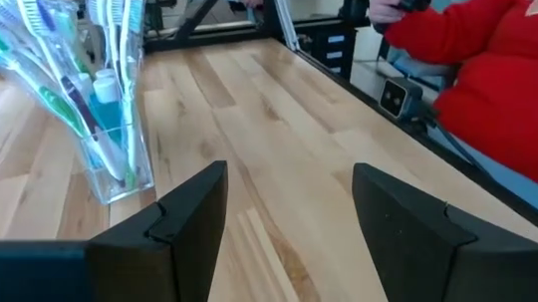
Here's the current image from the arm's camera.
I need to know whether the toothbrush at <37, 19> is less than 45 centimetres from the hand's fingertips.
yes
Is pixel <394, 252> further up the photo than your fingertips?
no
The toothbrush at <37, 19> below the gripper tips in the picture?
no
